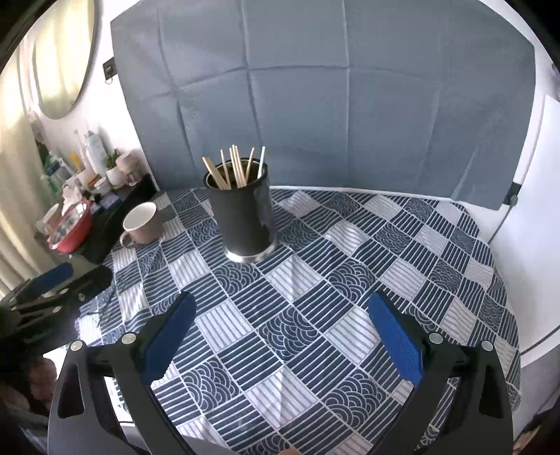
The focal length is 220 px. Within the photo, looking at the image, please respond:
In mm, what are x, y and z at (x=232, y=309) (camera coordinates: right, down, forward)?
(-79, 131, 348)

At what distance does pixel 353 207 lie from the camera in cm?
50.9

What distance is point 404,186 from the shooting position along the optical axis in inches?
19.79

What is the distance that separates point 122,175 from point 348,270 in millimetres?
711

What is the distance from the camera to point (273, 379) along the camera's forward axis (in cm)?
26.0

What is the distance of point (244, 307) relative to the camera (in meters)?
0.350

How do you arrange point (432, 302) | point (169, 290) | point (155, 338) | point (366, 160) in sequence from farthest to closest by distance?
point (366, 160), point (169, 290), point (432, 302), point (155, 338)

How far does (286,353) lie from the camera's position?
289 mm

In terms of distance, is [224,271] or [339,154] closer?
[224,271]

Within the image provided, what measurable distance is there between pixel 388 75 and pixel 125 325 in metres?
0.739

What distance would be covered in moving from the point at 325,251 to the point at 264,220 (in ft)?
0.452

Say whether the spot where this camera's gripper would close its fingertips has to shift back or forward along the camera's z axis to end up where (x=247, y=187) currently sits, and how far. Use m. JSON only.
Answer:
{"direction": "forward", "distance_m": 0.183}

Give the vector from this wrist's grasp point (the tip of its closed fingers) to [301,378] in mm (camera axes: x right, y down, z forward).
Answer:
(31, 173, 130)

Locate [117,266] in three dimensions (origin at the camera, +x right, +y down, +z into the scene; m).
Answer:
(-0.408, 0.085, 0.429)

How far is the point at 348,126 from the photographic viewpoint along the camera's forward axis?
423 mm

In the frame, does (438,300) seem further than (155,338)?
Yes

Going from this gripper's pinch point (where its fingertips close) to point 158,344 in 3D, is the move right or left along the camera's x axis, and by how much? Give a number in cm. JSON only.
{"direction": "left", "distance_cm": 5.1}

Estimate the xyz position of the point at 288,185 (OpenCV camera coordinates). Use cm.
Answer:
(2.6, -13.0, 57.6)

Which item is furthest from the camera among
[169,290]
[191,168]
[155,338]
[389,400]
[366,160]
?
[191,168]

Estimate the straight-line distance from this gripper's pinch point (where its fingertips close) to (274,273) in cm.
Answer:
26.8

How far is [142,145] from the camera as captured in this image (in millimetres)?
534

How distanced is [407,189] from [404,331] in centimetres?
55.3

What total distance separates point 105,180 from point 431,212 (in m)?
1.011

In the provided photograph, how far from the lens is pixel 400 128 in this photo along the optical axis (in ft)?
1.288

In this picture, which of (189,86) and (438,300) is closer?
(438,300)

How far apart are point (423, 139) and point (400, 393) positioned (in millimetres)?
522

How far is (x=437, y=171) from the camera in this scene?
441mm
